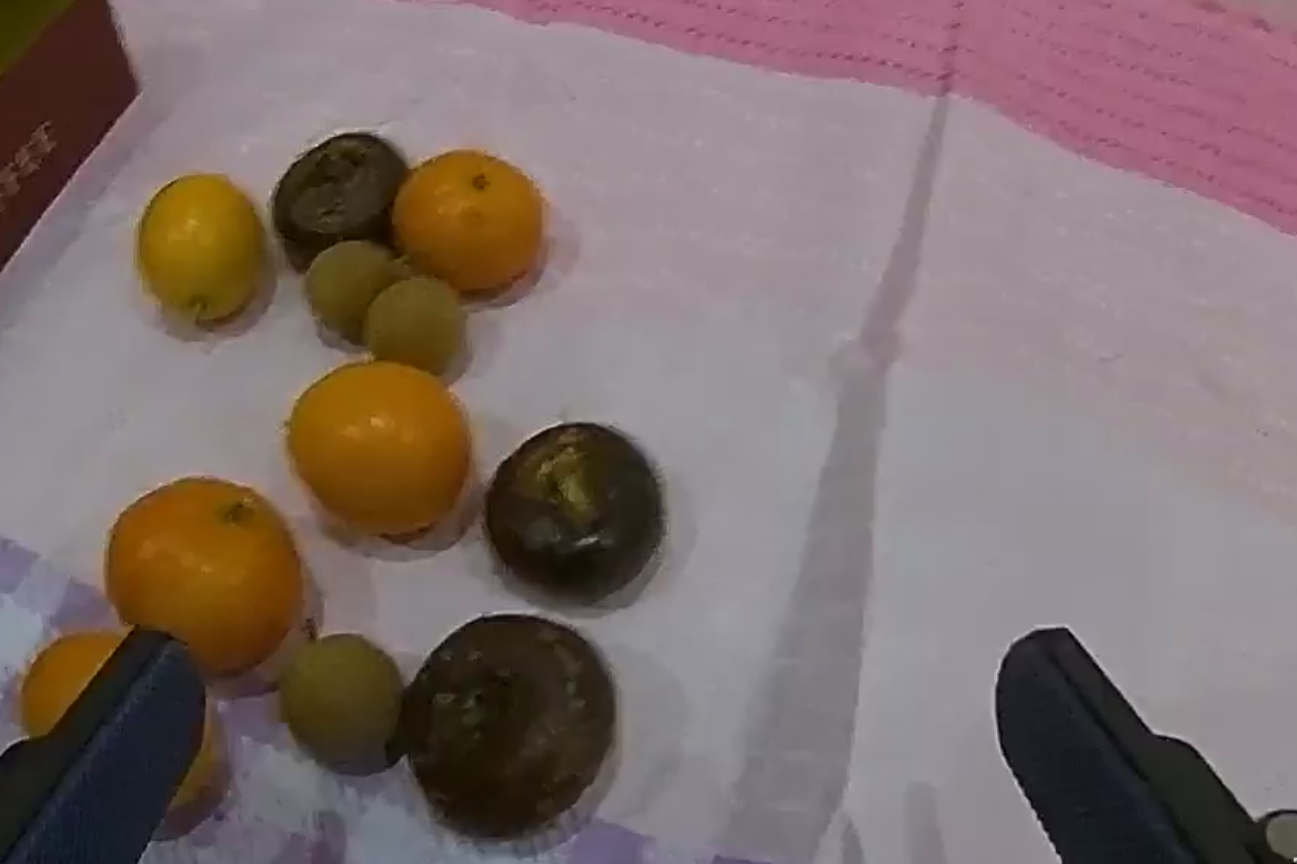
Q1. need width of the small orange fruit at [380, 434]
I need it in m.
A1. 0.036 m

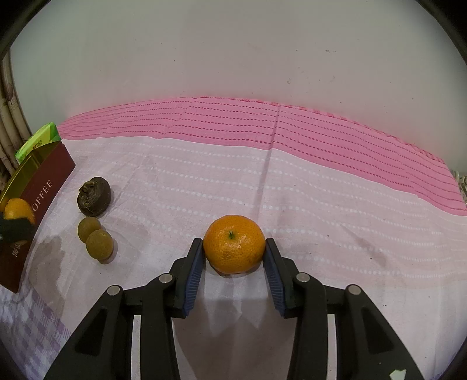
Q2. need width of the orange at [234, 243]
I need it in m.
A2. 0.038 m

